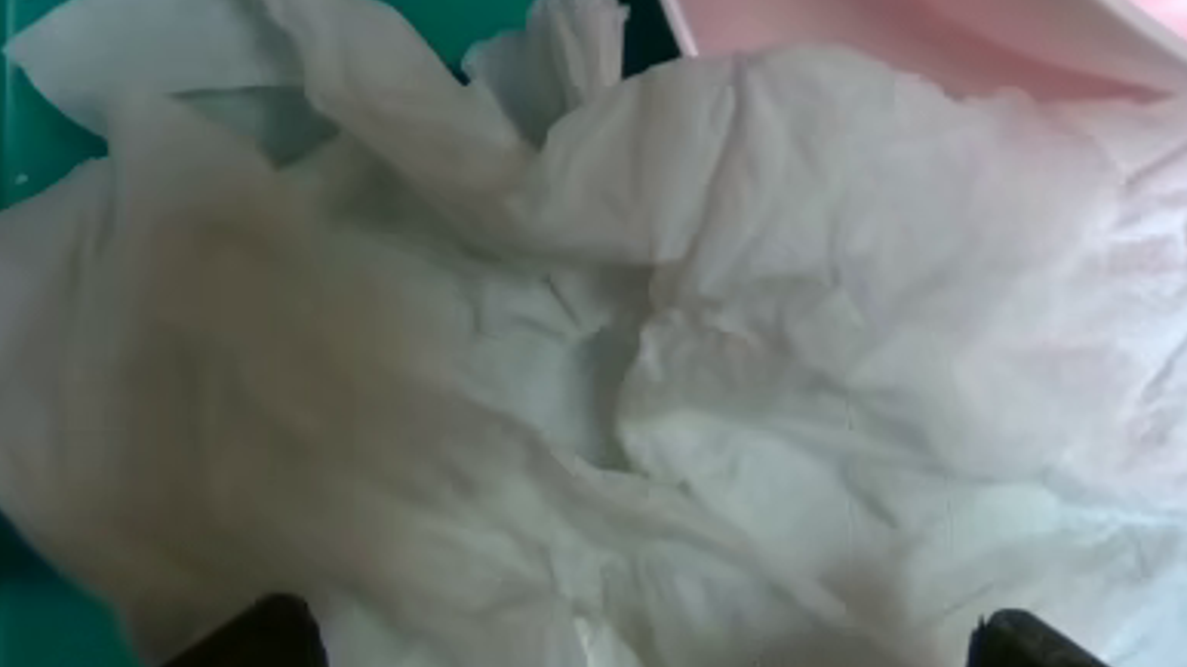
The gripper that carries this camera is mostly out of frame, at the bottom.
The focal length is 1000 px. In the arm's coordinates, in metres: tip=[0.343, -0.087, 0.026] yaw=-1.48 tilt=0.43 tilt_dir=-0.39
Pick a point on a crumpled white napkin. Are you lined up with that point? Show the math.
Crumpled white napkin: pixel (622, 407)
Where the gripper would land: (631, 627)
Offset right in the picture: about -0.002 m
Offset up in the picture: about 0.022 m
Picture right, in the arm's axes = (cos(yaw), sin(yaw)) = (cos(-1.48), sin(-1.48)) = (0.091, -0.996)
Picture up, in the arm's axes = (-sin(yaw), cos(yaw)) = (0.996, 0.091)
Move = offset right * picture right + offset up * picture up = -0.002 * (0.091, -0.996) + 0.022 * (0.996, 0.091) = (0.022, 0.004) m
New position = tip + move = (0.343, -0.087) + (0.022, 0.004) = (0.365, -0.083) m
Distance to move = sqrt(0.022^2 + 0.004^2) = 0.022 m
Lined up (within 0.02 m)? 0.022 >= 0.02, so no
